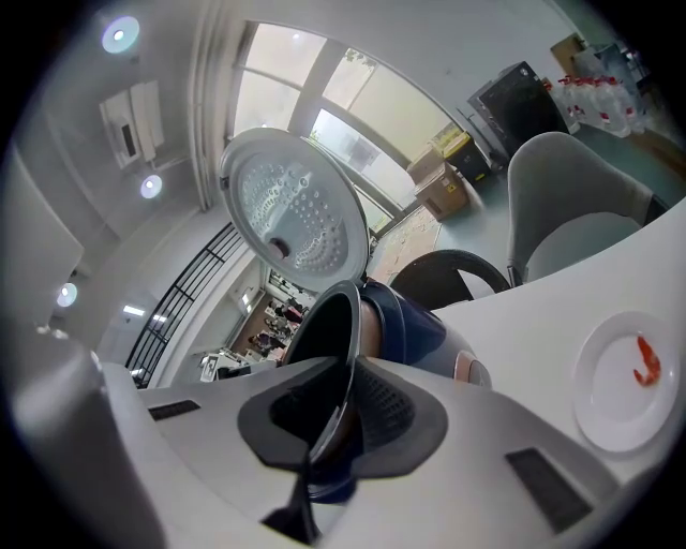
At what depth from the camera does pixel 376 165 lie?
103.12 inches

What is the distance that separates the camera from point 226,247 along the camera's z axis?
4464 mm

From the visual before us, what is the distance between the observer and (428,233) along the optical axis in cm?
207.8

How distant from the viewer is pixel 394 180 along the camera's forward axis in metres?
2.71

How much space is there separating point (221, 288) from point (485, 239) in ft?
18.25

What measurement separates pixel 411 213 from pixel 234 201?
131.07 inches

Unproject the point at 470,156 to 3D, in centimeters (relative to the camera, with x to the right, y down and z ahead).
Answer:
(156.6, -155.2, 147.1)

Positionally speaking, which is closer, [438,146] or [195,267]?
[438,146]

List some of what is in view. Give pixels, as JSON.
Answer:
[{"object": "white plate", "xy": [627, 380]}]

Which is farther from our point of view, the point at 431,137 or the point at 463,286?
the point at 431,137

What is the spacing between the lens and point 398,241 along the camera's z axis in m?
2.79

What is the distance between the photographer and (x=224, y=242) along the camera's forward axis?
446.5 centimetres

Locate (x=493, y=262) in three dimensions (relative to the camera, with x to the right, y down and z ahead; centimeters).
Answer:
(119.4, -13.2, 105.3)

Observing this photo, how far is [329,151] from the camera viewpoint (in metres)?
2.69

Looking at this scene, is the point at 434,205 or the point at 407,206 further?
the point at 407,206

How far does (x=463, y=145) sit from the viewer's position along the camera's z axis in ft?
4.64

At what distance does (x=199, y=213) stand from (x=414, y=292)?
22.512 feet

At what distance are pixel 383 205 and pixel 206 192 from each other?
5.43 metres
